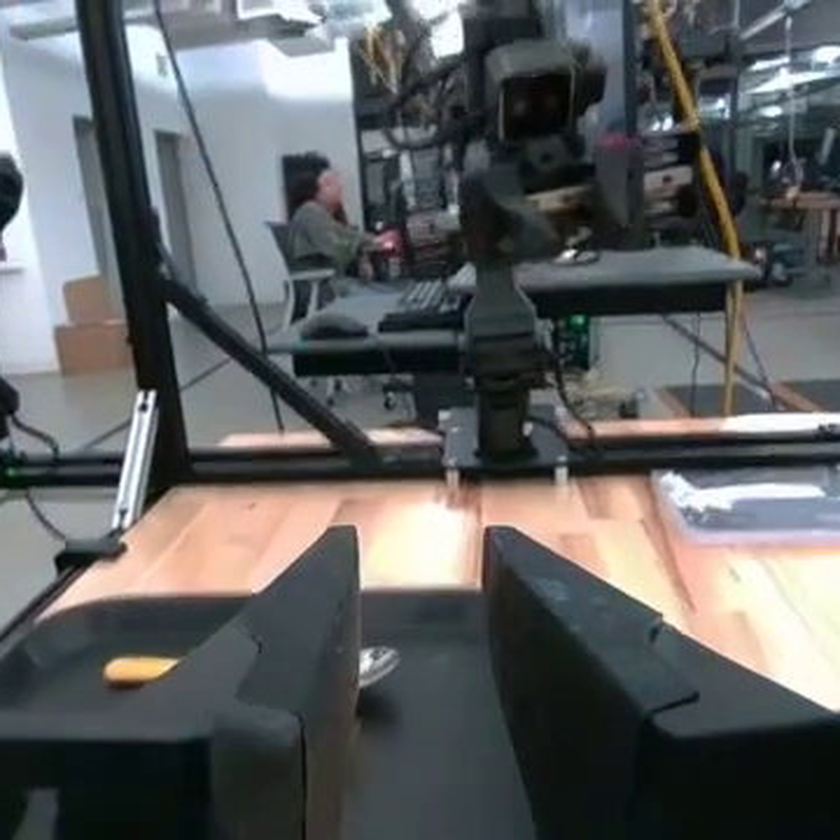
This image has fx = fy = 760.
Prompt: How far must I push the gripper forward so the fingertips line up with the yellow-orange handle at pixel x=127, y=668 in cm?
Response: 29.8

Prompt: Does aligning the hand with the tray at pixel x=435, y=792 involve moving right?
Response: yes

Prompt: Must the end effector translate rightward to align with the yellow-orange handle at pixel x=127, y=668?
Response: no

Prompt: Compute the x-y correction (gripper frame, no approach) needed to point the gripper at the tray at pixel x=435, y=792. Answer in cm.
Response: 2.6 right, then 23.9 down

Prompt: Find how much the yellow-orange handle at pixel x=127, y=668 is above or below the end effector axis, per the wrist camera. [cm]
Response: 25.7 down

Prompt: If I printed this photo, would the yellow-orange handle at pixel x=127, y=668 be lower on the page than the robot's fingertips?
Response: yes

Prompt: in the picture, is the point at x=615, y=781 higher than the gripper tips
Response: no

